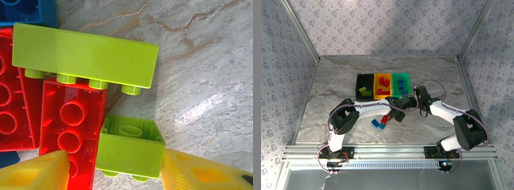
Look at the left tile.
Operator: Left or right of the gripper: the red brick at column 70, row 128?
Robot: Left.
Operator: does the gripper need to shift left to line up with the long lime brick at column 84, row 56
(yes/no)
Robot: Yes.
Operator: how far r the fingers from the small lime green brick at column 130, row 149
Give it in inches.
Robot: Approx. 0.6 in.
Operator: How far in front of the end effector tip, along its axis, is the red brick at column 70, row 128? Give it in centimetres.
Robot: Approx. 0.9 cm.
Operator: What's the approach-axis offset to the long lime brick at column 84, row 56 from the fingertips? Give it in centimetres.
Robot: Approx. 0.7 cm.
